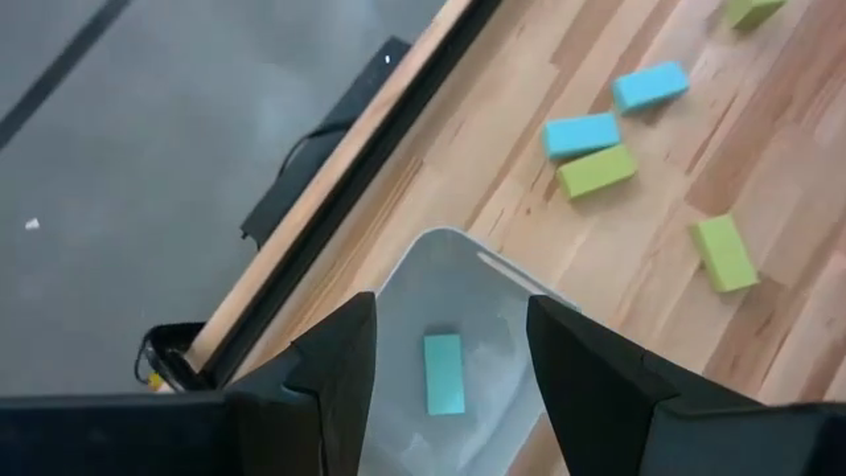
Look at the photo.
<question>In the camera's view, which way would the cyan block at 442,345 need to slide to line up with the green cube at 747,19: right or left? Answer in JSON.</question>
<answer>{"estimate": "right"}</answer>
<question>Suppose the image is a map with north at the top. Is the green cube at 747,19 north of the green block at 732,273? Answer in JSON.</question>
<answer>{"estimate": "yes"}</answer>
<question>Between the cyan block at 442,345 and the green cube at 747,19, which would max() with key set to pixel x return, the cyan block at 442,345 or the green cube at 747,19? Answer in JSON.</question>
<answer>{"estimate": "the green cube"}</answer>
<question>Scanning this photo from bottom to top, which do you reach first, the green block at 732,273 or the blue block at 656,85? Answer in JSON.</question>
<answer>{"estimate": "the green block"}</answer>
